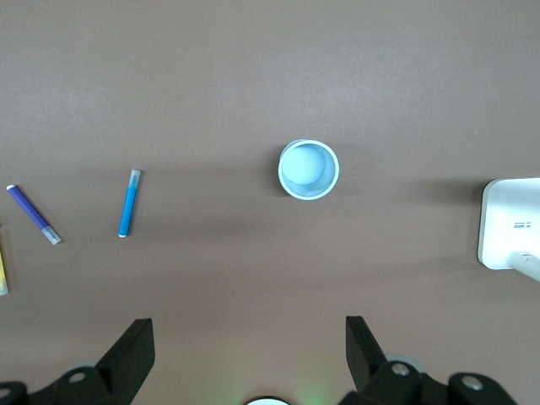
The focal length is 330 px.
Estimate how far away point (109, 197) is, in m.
0.604
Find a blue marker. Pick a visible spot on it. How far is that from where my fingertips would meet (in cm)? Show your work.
Where the fingertips would meet: at (250, 322), depth ≈ 16.4 cm
Blue marker: at (136, 173), depth ≈ 58.6 cm
Forward = object depth − fingertip depth = 58.6 − 16.4 = 42.2 cm
Right of the fingertips ≈ -23.3 cm
Down from the fingertips ≈ -11.5 cm
Distance = √(forward² + right² + down²) = √(42.2² + (-23.3)² + (-11.5)²) = 49.6 cm
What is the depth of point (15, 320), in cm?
67.2
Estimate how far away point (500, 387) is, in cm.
9.5
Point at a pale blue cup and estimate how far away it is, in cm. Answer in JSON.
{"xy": [308, 169], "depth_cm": 57.0}
